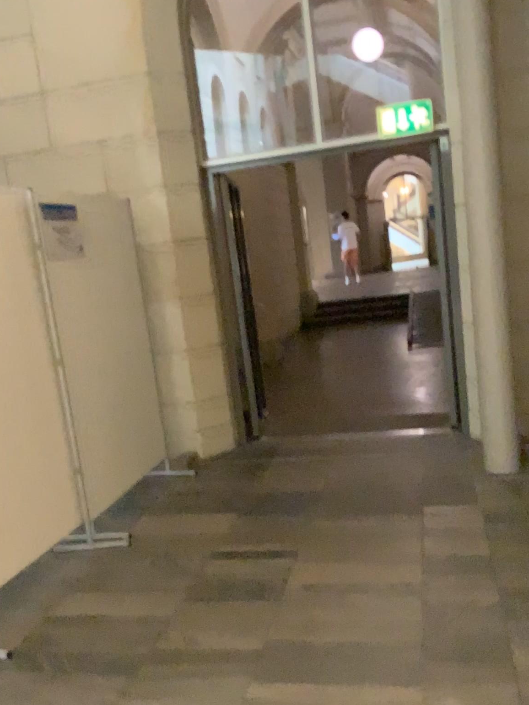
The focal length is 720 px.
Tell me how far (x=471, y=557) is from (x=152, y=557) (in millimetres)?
1582

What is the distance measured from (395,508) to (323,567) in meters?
0.78

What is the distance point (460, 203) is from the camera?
4245 mm

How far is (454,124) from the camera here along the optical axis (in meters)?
4.18

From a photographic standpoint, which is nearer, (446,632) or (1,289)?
(446,632)

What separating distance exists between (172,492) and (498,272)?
2.44 metres

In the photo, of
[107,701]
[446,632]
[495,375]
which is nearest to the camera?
[107,701]

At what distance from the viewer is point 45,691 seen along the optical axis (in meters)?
2.57

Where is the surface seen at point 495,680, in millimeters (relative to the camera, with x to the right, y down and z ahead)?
(762, 1085, 2352)

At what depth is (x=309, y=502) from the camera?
4.21 m

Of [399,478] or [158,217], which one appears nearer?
[399,478]

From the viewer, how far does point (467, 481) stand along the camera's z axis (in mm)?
4265

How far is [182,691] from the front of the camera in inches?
98.0

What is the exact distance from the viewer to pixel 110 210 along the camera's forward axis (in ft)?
15.2

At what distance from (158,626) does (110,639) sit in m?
0.20

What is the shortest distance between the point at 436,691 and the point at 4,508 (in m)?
2.05

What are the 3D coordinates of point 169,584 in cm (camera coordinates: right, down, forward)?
(-45, 109, 334)

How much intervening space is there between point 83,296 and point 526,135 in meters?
2.93

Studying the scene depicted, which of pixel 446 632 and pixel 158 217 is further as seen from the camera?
pixel 158 217

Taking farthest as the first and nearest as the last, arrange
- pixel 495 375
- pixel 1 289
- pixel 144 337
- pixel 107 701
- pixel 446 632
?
pixel 144 337 > pixel 495 375 > pixel 1 289 > pixel 446 632 > pixel 107 701

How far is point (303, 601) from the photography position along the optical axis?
9.95 ft

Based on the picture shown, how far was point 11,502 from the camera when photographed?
3351mm

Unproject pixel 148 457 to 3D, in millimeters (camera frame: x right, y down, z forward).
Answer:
(-788, 716, 4867)
